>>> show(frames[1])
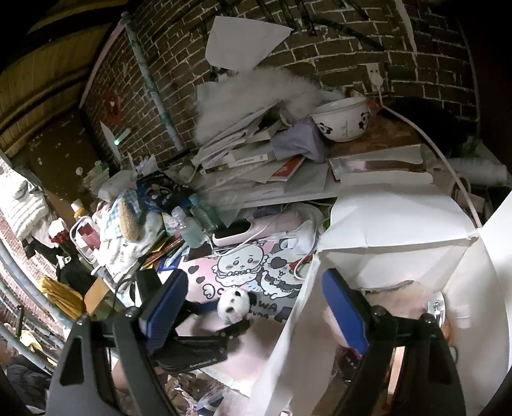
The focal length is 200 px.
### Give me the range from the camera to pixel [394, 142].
22.3 centimetres

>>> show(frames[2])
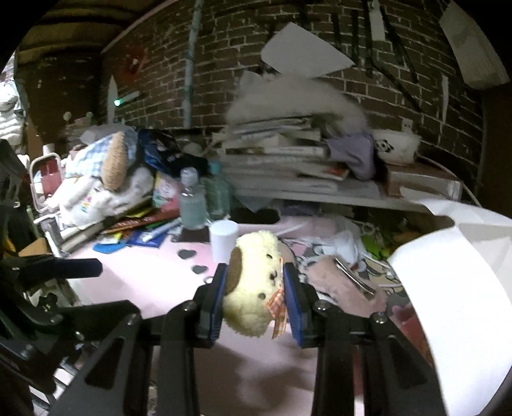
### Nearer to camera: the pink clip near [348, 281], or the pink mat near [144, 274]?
the pink clip

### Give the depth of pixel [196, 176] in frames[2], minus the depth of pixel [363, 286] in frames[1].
15.3 centimetres

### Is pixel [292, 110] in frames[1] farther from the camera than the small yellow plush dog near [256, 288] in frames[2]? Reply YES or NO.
YES

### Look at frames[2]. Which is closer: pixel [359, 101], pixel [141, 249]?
pixel [141, 249]

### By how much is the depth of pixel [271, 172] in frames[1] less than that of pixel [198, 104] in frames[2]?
32.7 centimetres

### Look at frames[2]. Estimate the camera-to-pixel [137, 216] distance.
31.1 centimetres

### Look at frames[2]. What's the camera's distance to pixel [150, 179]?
35.8 centimetres

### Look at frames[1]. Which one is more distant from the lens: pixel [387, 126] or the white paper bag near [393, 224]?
pixel [387, 126]

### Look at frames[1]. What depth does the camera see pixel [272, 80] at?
39.5 centimetres

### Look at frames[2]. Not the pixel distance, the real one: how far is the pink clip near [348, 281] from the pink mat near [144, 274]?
26.0 centimetres

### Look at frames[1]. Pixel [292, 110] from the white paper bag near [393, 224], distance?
37.1 centimetres

